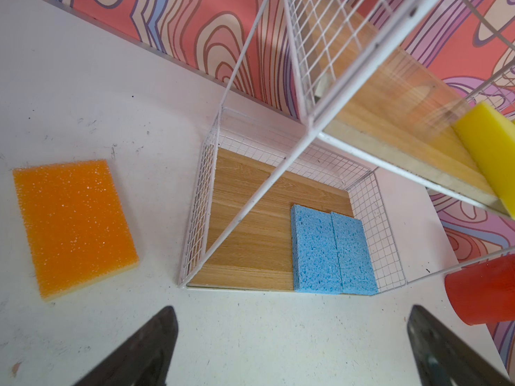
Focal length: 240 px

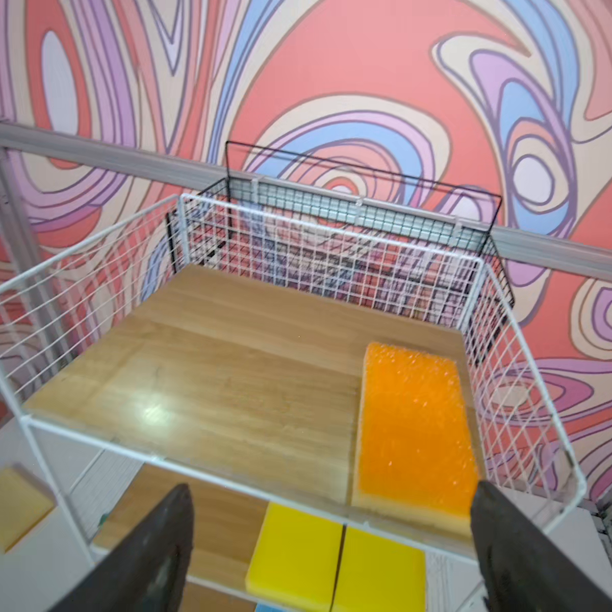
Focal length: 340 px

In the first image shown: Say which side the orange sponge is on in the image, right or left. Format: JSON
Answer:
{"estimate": "left"}
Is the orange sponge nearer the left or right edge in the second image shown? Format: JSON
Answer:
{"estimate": "right"}
